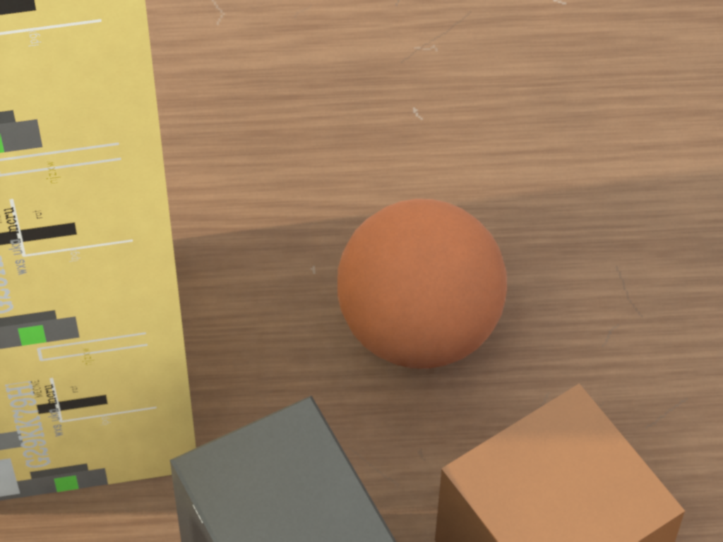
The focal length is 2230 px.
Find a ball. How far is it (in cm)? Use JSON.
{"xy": [421, 284], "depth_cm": 53.9}
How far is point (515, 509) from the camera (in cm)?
50.8
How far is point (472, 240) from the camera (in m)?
0.547
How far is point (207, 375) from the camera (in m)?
0.571
